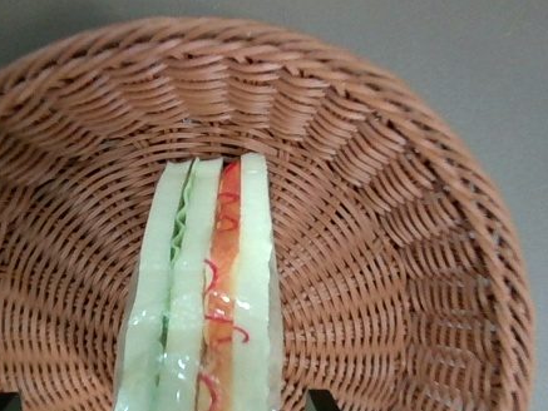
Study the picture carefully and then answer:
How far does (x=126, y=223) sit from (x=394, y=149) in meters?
0.13

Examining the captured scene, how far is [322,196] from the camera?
239mm

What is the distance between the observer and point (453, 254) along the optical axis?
22.0 centimetres

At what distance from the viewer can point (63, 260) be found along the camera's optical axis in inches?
9.07

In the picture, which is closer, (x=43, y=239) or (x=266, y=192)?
(x=266, y=192)

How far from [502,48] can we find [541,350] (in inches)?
6.37

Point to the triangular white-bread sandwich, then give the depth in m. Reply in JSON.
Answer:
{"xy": [201, 352], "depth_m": 0.151}

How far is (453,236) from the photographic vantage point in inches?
8.49

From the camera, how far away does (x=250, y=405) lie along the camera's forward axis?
146 millimetres

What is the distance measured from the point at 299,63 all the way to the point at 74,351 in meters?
0.17

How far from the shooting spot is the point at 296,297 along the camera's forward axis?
0.24 metres

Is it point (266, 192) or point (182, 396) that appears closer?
point (182, 396)

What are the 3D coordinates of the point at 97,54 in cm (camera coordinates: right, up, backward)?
(-6.8, 5.8, -18.6)

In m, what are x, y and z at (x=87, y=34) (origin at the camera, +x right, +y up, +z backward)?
(-0.071, 0.065, -0.185)

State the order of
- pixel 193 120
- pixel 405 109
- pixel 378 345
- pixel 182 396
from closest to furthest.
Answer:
pixel 182 396 < pixel 405 109 < pixel 193 120 < pixel 378 345

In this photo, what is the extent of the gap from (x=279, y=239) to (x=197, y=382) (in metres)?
0.10

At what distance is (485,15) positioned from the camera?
255 millimetres

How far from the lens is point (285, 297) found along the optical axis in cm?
24.0
